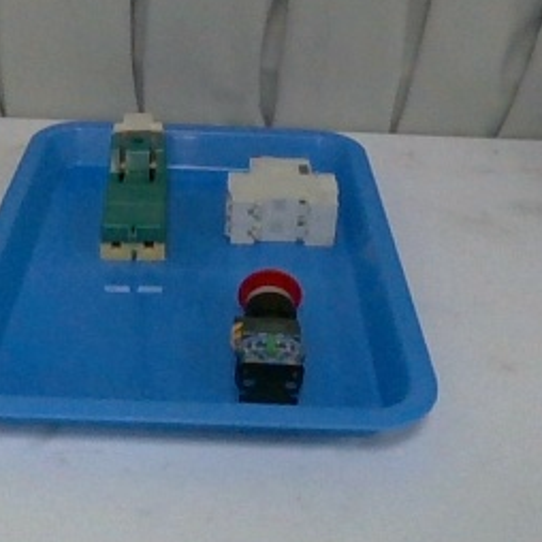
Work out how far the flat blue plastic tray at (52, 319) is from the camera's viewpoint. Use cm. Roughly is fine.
~53 cm
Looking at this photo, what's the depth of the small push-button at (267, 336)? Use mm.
~461 mm
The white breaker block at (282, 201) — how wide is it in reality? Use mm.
~77 mm
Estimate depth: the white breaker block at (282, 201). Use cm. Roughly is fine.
~59 cm
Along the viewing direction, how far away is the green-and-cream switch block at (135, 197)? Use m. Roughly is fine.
~0.60 m
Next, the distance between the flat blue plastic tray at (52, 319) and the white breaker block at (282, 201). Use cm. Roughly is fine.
~18 cm
